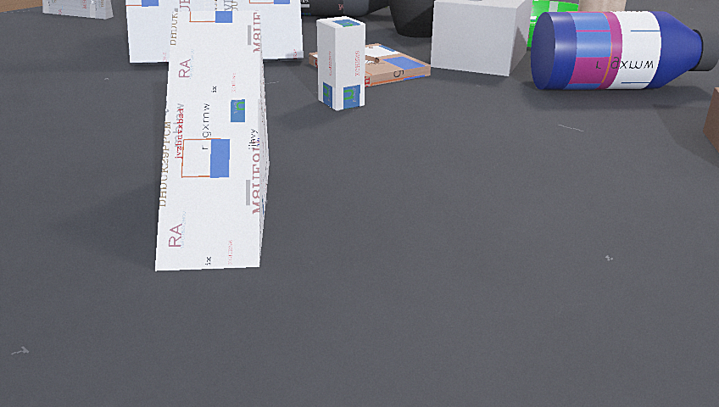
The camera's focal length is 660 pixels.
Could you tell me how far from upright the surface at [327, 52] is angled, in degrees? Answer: Roughly 0 deg
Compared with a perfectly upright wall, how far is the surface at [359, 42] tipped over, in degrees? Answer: Roughly 0 deg
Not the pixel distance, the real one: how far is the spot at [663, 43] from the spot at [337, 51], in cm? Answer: Roughly 22.5 centimetres
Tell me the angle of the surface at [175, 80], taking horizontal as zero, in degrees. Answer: Roughly 39 deg
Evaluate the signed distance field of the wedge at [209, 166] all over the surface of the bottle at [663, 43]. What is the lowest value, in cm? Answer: Roughly 21.5 centimetres
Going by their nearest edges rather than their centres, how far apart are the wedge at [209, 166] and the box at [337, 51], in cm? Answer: Roughly 9.3 centimetres
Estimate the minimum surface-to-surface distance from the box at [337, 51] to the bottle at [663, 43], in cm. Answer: Roughly 13.1 centimetres
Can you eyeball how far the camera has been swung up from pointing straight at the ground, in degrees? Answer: Roughly 62 deg
